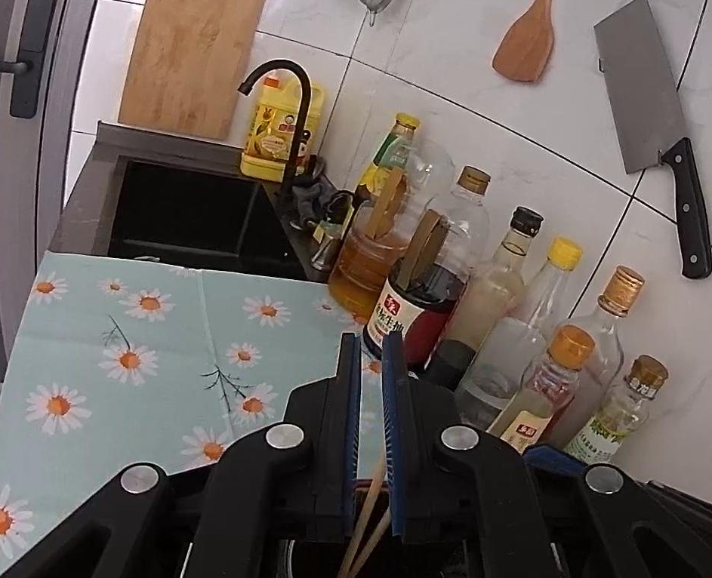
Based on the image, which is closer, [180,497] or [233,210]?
[180,497]

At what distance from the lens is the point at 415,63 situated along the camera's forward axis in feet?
2.485

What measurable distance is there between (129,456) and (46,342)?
0.533 feet

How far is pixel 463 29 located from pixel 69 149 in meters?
0.877

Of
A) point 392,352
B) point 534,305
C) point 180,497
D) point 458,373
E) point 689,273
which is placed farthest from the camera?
point 458,373

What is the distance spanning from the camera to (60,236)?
0.566 metres

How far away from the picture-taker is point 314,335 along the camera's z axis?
59.9 centimetres

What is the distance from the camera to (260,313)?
0.599m

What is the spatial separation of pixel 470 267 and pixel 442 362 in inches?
4.62

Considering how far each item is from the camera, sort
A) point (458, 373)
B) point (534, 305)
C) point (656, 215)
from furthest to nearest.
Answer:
point (458, 373), point (534, 305), point (656, 215)

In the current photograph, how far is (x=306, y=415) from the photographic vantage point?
95 millimetres

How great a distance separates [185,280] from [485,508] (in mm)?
588

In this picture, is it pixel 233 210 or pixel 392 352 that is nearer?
pixel 392 352

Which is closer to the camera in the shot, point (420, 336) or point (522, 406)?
point (522, 406)

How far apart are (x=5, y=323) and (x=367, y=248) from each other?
1119mm

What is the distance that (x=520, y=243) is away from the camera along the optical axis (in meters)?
0.476

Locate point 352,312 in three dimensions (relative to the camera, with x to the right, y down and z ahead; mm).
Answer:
(-5, 33, 674)

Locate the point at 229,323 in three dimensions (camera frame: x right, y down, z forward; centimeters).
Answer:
(-15.4, 4.4, 55.9)

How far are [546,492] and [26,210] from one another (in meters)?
1.221

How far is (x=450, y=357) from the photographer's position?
1.757 feet

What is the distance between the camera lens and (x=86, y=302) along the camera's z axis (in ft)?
1.582

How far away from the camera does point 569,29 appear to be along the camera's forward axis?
1.499ft

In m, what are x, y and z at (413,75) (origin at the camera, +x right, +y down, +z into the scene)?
(0.102, -0.378, 0.766)
